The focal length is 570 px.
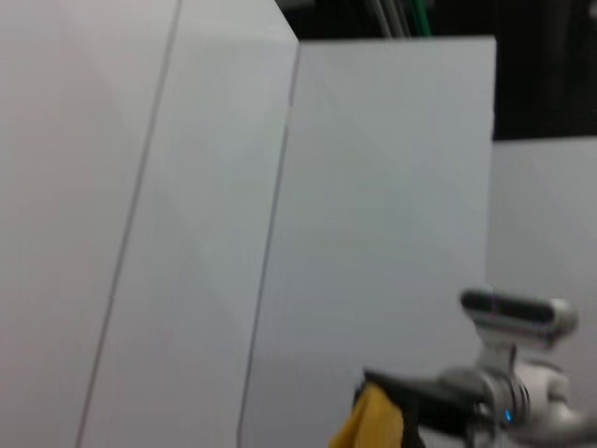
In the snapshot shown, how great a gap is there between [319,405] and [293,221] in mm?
338

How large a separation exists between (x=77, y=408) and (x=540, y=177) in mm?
1327

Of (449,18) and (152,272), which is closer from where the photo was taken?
(152,272)

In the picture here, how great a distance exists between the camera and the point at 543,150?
5.246ft

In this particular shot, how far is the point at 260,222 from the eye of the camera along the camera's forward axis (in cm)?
106.0

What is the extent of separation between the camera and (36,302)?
23.29 inches

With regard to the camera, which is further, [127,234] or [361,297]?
[361,297]

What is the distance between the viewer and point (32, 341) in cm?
58.7

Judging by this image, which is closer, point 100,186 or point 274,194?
point 100,186

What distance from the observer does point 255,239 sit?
103.8 cm

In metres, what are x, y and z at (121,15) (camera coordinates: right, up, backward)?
(-0.212, 0.263, -0.714)

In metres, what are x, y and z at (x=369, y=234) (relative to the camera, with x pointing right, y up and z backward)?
(0.142, -0.015, -1.039)

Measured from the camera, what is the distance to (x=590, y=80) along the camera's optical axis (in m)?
4.295

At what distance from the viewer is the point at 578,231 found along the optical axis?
1.443m

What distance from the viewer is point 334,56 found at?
124.3 centimetres

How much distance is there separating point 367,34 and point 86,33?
12.617ft

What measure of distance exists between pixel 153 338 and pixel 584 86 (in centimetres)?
448.8
